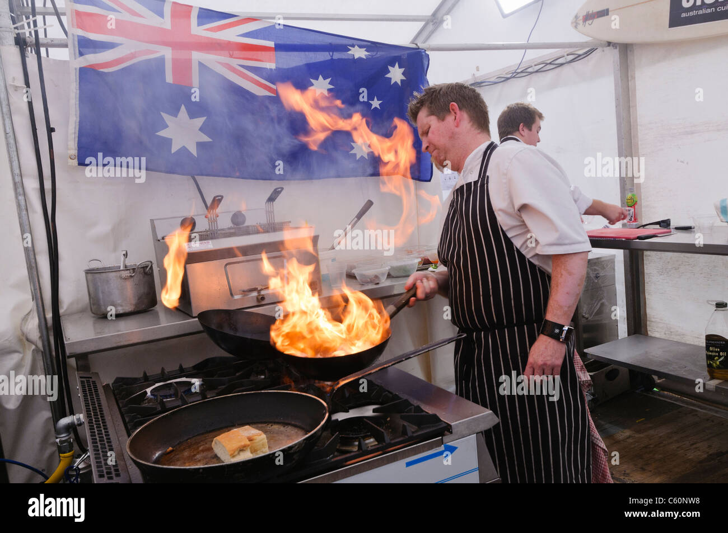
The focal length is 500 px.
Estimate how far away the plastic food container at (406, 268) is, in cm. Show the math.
Edges: (388, 264), (421, 261)
True size: about 18.2 cm
Size in the image = sqrt((421 - 388)^2 + (264 - 261)^2) = 33 px
Distance from the camera = focal length * true size / size in the image = 500 * 18.2 / 33 = 275.8 cm
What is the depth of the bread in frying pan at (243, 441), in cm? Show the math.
Edges: (213, 451), (266, 436)
True size: about 11.9 cm
Size in the image = sqrt((266 - 213)^2 + (451 - 436)^2) = 55 px
Distance from the camera = focal length * true size / size in the image = 500 * 11.9 / 55 = 108.2 cm
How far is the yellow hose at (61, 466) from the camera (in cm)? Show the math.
Edges: (70, 452), (53, 483)
True size: about 13.4 cm
Size in the image = sqrt((70 - 53)^2 + (483 - 452)^2) = 35 px
Distance from the camera = focal length * true size / size in the image = 500 * 13.4 / 35 = 191.4 cm
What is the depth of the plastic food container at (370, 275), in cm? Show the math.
Edges: (353, 271), (388, 270)
True size: about 18.8 cm
Size in the image = sqrt((388 - 353)^2 + (271 - 270)^2) = 35 px
Distance from the camera = focal length * true size / size in the image = 500 * 18.8 / 35 = 268.6 cm
